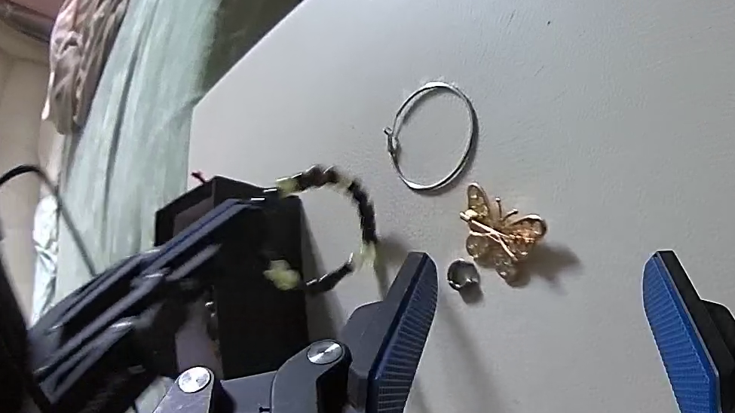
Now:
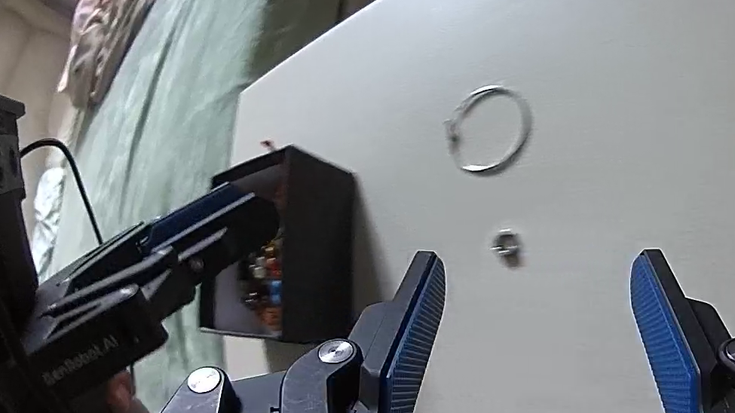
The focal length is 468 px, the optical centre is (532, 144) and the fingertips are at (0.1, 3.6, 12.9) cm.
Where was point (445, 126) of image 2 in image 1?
[386, 136]
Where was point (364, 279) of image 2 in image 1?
[318, 316]
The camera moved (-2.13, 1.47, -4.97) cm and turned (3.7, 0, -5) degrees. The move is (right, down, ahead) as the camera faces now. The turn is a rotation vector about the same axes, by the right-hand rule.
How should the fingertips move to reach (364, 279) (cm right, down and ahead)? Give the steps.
In image 1: (318, 316)
Lens distortion: too large to triangulate
Depth by eye ≈ 26.2 cm
Right of the camera ≈ -10.2 cm
Down from the camera ≈ 8.2 cm
From the fingertips = (right, down, depth) − fingertips = (-10.2, 8.2, 26.2) − (0.1, 3.6, 12.9) = (-10.3, 4.6, 13.3) cm
If I closed now, would that point be between the fingertips? no
